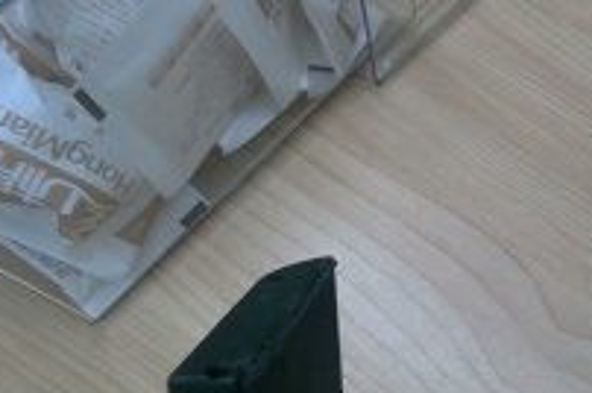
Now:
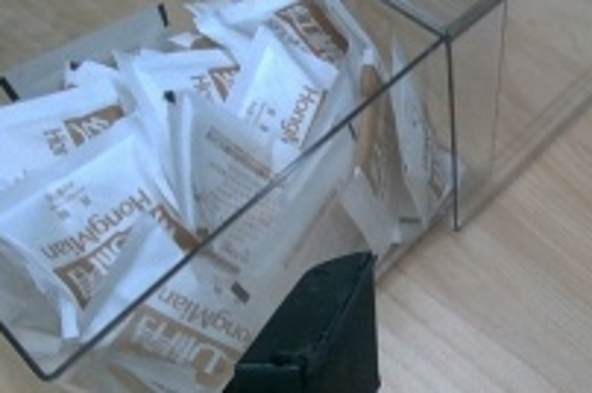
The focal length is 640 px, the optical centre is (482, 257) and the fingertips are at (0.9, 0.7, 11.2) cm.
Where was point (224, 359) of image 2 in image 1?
[86, 200]
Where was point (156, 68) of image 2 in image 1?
out of view
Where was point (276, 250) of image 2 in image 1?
[138, 59]
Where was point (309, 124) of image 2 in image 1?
out of view
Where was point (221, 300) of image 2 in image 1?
[76, 128]
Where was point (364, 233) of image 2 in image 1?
[260, 68]
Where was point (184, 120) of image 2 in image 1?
out of view
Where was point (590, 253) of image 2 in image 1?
[530, 102]
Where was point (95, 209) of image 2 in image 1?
out of view
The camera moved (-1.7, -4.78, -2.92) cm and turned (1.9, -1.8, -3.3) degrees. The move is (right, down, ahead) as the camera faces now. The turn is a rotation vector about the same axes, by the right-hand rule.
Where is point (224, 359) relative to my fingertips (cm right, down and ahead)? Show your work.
Match in image 1: (86, 200)
Lens distortion: small
With the camera's turn undone = (86, 200) rotated by (-1.9, 1.8, 3.3) degrees = (118, 201)
Shift in y = 201 - 359 = -158 px
Pixels from centre = 201 - 257 = -56 px
Depth = (focal length * move down - pixels from centre * move ahead) / shift = (640 * (-4.78) - (-56) * (-2.92)) / (-158) = (-3059.2 - 163.52) / (-158) = -3222.72 / (-158) = 20.4 cm
Right of the camera = (x - centre x) * depth / focal length = (224 - 482) * 20.4 / 640 = -8.2 cm
Down from the camera = (y - centre y) * depth / focal length = (359 - 257) * 20.4 / 640 = 3.3 cm
From the fingertips = (right, down, depth) - fingertips = (-8.2, 3.3, 20.4) - (0.9, 0.7, 11.2) = (-9.1, 2.6, 9.2) cm
Between the fingers? no
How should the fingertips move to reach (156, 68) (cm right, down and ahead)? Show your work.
Match in image 1: out of view, so can't triangulate
Depth by eye: about 23.1 cm
Right of the camera: about -11.9 cm
Down from the camera: about -6.9 cm
From the fingertips = (right, down, depth) - fingertips = (-11.9, -6.9, 23.1) - (0.9, 0.7, 11.2) = (-12.8, -7.6, 11.9) cm
Between the fingers? no
